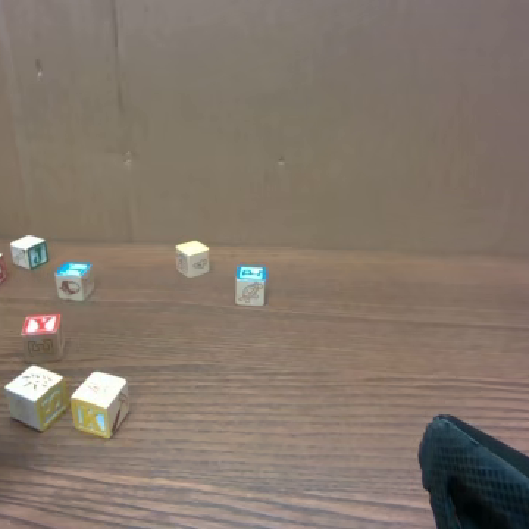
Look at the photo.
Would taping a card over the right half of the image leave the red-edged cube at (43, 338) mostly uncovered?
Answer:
yes
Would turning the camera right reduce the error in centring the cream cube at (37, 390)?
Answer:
no
